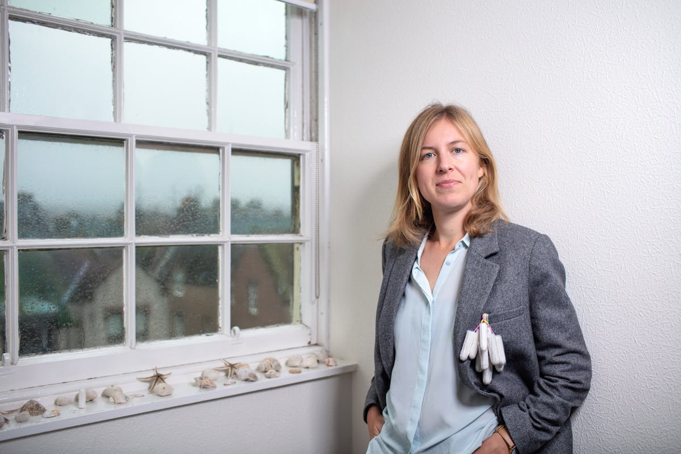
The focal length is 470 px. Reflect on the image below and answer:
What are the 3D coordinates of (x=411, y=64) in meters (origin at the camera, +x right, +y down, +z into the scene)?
(0.25, -0.58, 1.65)

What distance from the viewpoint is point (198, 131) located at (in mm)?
1817

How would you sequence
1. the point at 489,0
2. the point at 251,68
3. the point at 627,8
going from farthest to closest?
the point at 251,68 → the point at 489,0 → the point at 627,8

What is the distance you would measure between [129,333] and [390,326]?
3.27ft

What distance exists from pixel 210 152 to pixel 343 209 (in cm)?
59

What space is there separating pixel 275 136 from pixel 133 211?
27.0 inches

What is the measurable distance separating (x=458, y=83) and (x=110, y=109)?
1.23 m

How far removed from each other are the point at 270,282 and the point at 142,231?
572 mm

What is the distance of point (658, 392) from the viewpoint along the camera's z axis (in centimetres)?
102

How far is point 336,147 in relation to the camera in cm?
203

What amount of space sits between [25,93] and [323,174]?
1.12m

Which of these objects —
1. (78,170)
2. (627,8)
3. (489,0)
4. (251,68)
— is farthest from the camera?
(251,68)

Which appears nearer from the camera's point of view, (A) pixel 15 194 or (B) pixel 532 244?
(B) pixel 532 244

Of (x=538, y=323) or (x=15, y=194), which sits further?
(x=15, y=194)

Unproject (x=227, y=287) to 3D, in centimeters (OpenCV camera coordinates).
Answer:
(-46, 24, 189)

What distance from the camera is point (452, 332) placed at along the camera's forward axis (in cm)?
115

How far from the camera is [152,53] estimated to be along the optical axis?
1791 mm

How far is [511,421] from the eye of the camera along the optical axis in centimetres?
106

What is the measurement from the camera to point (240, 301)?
1.95 metres

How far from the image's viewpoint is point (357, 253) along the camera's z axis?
6.29 feet

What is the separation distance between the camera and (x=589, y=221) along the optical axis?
1.14 metres

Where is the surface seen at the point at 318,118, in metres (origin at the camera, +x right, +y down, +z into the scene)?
(-0.10, -0.49, 2.10)

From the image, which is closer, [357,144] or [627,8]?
[627,8]
